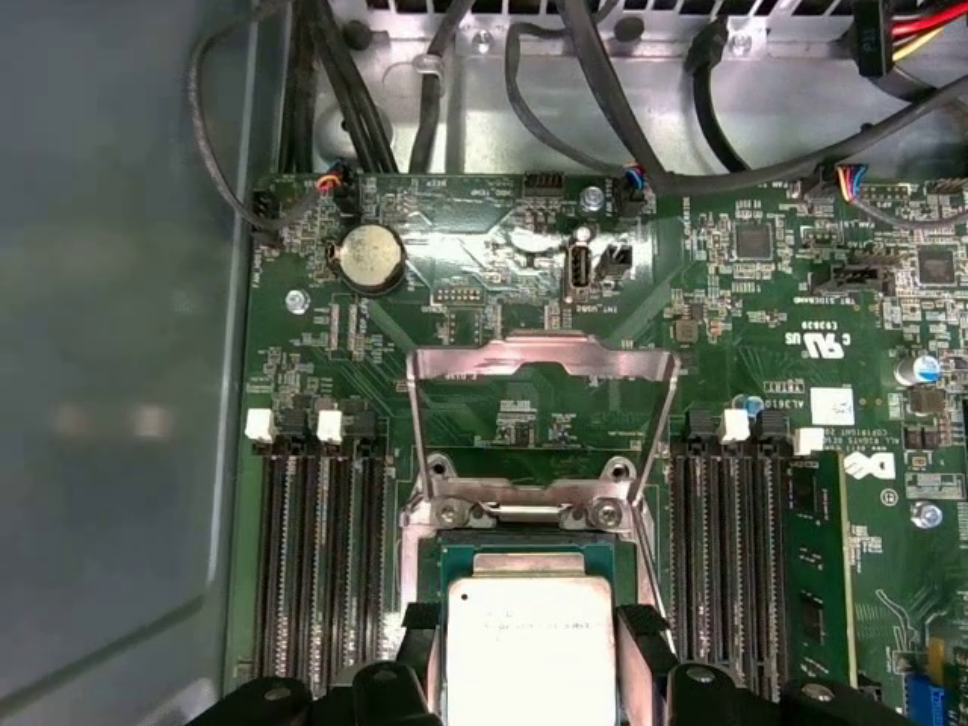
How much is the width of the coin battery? 22 mm
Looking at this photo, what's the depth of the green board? 185 mm
